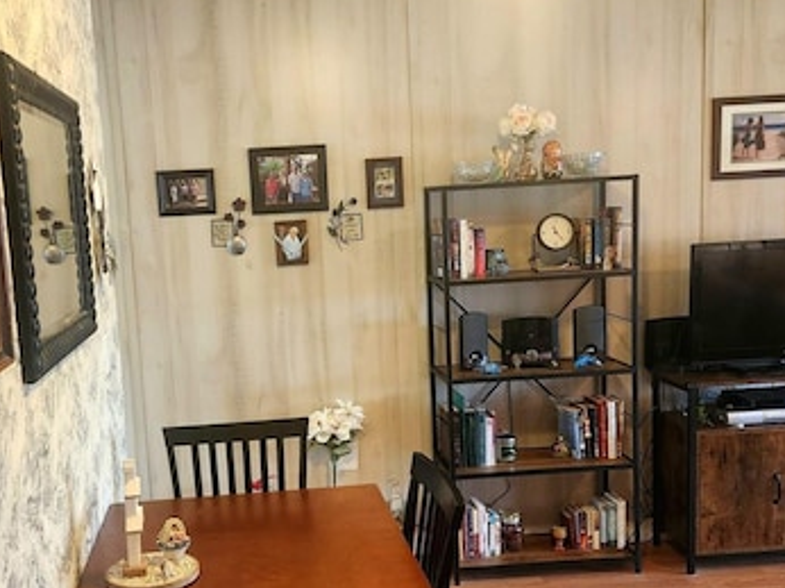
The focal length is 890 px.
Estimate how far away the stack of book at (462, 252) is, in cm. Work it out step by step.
Opposite edges: (458, 218), (459, 279)
Physical size ≈ 26.5 cm
Size in the image = sqrt((459 - 458)^2 + (279 - 218)^2) = 61 px
Distance = focal length * physical size / size in the image = 890 * 26.5 / 61 = 386.6 cm
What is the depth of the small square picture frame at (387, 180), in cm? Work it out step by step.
Opposite edges: (383, 157), (383, 209)
Physical size ≈ 23.7 cm
Size in the image = 209 - 157 = 52 px
Distance = focal length * physical size / size in the image = 890 * 23.7 / 52 = 405.6 cm
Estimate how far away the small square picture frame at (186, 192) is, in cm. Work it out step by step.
Opposite edges: (156, 192), (215, 192)
Physical size ≈ 26.7 cm
Size in the image = 215 - 156 = 59 px
Distance = focal length * physical size / size in the image = 890 * 26.7 / 59 = 402.8 cm
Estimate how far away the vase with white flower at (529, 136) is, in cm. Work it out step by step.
Opposite edges: (520, 102), (520, 180)
Physical size ≈ 33.6 cm
Size in the image = 180 - 102 = 78 px
Distance = focal length * physical size / size in the image = 890 * 33.6 / 78 = 383.4 cm
